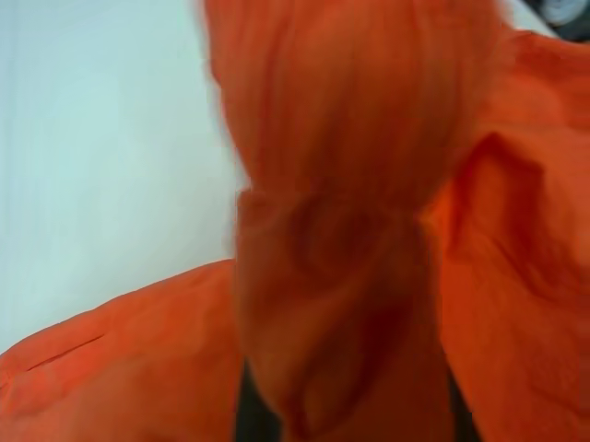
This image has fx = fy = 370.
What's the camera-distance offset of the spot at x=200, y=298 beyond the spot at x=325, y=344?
5 cm.
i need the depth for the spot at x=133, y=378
11 cm.
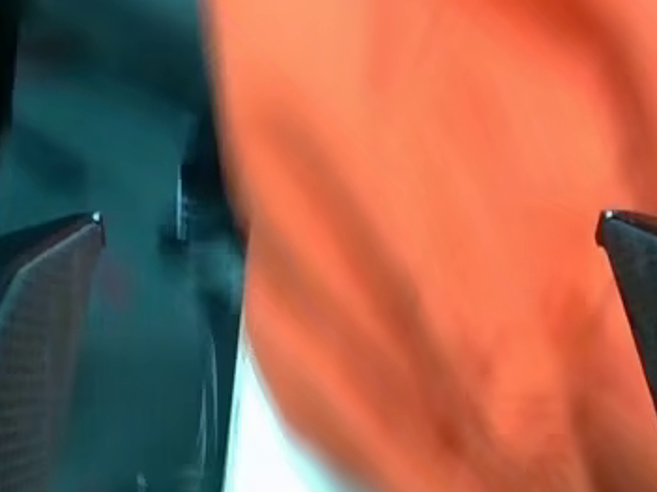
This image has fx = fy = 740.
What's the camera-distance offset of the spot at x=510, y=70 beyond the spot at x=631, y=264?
2 cm.
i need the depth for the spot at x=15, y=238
9 cm.
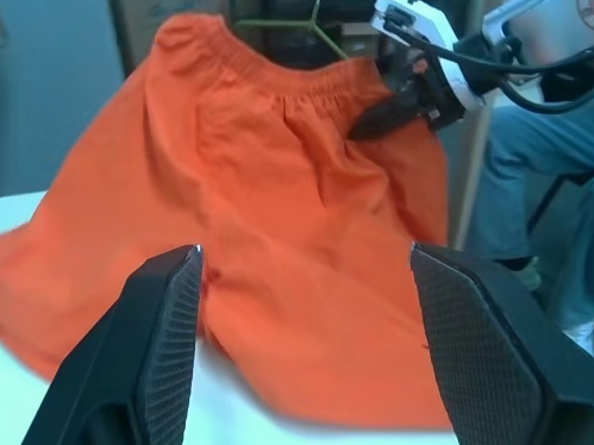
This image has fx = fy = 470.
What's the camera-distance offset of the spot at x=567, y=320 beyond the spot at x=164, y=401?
115 cm.
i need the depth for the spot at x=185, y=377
8 cm.
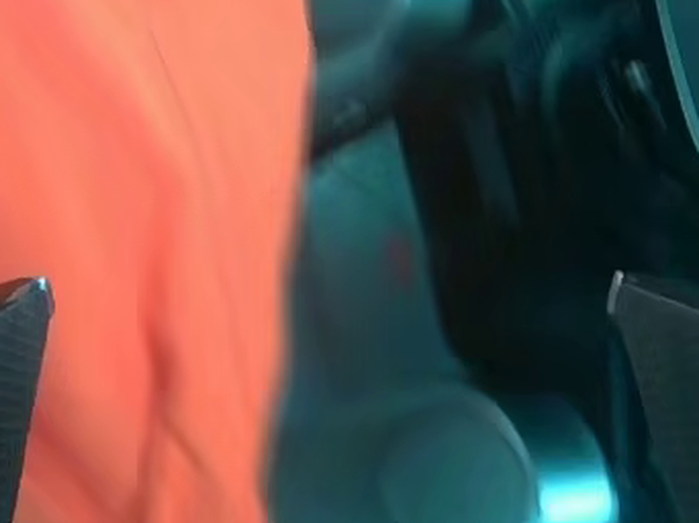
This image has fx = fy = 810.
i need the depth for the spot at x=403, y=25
42 cm.
